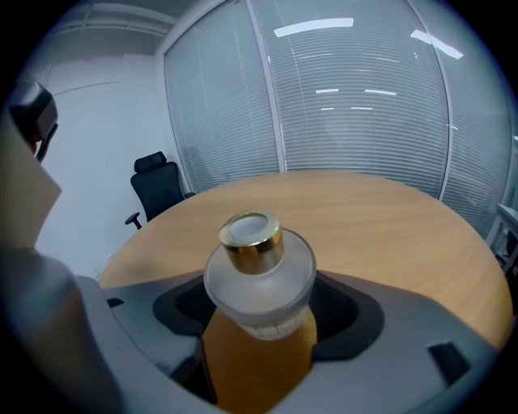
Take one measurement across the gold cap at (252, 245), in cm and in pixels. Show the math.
True span ~ 3.5 cm
Edge pixels: (246, 212), (258, 273)
Span in pixels = sqrt((258 - 246)**2 + (273 - 212)**2) = 62 px
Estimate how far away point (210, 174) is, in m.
1.058
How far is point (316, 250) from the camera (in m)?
0.158
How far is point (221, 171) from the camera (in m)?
0.995
